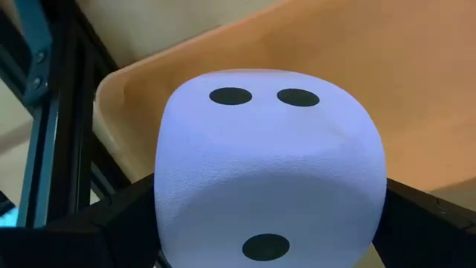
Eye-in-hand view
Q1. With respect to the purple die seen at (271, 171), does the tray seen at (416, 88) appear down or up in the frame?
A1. up

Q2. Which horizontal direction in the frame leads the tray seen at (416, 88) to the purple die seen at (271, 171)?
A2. left

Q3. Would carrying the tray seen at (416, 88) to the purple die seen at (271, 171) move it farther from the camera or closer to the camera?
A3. closer

